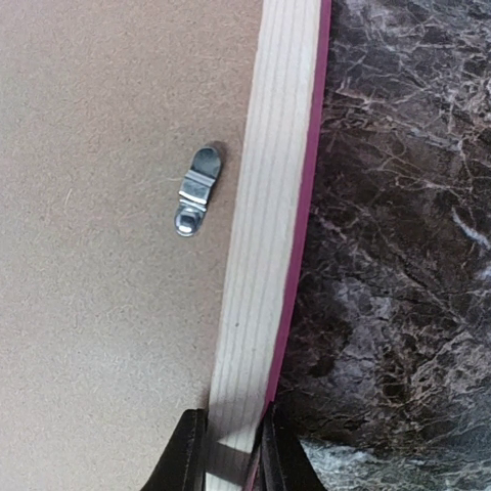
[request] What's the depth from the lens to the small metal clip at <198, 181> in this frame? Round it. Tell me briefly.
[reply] Approximately 0.09m.
